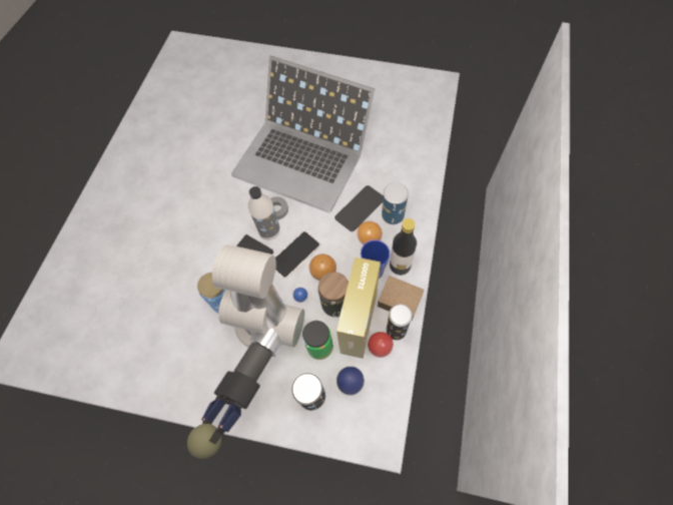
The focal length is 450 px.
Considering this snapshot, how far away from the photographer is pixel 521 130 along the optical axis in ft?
5.143

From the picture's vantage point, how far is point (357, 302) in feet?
3.155

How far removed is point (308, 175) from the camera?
1346 mm

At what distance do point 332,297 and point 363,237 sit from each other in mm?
224

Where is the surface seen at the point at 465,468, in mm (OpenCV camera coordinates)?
(431, 723, 1487)

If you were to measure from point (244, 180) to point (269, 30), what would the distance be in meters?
1.626

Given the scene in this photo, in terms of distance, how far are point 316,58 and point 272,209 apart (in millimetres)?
699

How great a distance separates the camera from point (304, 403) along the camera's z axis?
0.962 m

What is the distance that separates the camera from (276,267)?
122.6 centimetres

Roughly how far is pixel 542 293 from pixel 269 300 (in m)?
0.631

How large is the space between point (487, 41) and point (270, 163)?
5.852 ft

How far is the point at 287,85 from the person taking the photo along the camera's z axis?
1344 mm

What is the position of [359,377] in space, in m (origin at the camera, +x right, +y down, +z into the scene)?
(0.052, 0.289, 1.039)

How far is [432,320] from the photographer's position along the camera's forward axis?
1814mm

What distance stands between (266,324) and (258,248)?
0.283m

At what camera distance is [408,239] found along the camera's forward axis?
3.445ft

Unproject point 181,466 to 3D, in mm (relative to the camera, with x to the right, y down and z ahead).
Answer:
(-549, 760, 1629)

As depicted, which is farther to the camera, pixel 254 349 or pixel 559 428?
pixel 254 349

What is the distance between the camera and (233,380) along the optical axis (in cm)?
96.6
